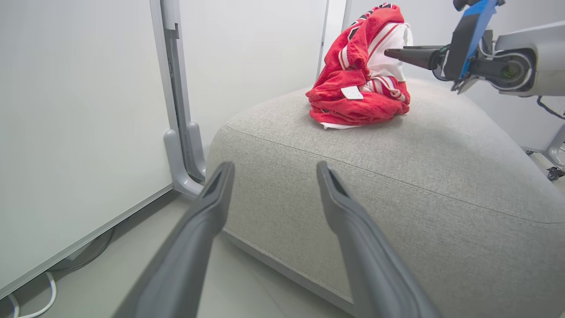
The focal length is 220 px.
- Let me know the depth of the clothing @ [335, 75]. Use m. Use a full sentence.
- Seen from the camera, the clothing @ [335, 75] lies at a depth of 0.352 metres.
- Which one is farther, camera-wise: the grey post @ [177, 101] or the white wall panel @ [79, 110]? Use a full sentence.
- Of the grey post @ [177, 101] and the white wall panel @ [79, 110], the one farther from the camera is the grey post.
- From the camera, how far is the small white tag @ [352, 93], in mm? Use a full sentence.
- The camera sees the small white tag @ [352, 93] at a depth of 331 millimetres.
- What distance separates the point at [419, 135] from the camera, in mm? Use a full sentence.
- The point at [419, 135] has a depth from the camera of 325 millimetres.
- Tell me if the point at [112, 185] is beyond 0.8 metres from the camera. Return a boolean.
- False
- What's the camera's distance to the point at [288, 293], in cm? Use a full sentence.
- The point at [288, 293] appears at a camera distance of 46.4 centimetres.
